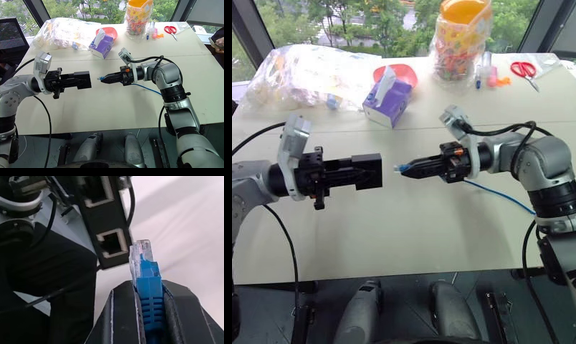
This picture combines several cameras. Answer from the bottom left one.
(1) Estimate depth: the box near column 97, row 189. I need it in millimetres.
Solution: 128
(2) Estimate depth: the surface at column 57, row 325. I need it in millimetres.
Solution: 822
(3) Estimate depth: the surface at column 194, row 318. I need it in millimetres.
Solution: 70
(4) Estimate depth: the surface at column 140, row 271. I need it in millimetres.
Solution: 88
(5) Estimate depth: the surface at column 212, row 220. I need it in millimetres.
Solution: 315
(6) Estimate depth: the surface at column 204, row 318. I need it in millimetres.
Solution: 70
